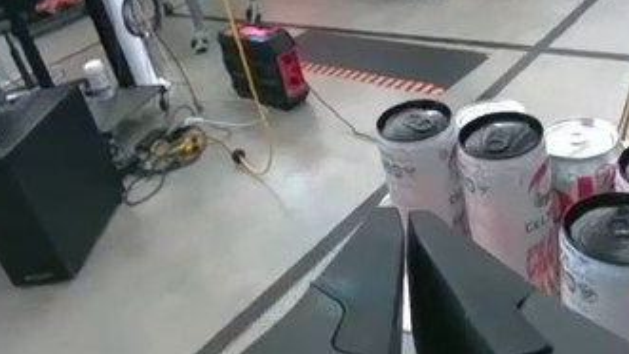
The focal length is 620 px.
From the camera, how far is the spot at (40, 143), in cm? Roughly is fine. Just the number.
227

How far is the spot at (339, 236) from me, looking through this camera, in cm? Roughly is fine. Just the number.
222

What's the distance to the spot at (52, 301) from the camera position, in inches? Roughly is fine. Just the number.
91

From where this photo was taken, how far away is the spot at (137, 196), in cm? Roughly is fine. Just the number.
279

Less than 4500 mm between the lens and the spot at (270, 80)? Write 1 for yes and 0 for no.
1

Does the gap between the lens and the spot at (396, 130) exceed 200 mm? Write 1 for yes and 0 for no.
1

